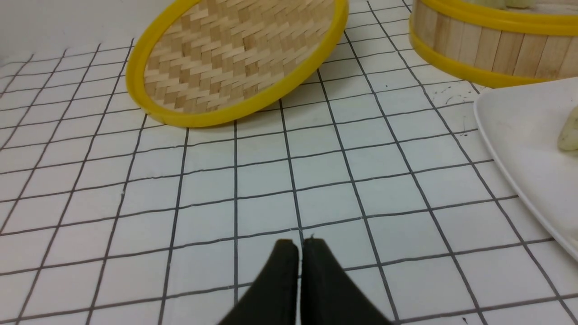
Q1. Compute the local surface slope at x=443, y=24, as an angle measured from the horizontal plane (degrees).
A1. 86

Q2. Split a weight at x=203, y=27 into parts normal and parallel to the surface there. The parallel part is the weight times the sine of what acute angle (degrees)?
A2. 18

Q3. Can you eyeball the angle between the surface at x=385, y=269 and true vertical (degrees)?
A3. 90

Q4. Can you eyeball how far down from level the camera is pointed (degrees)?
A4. 42

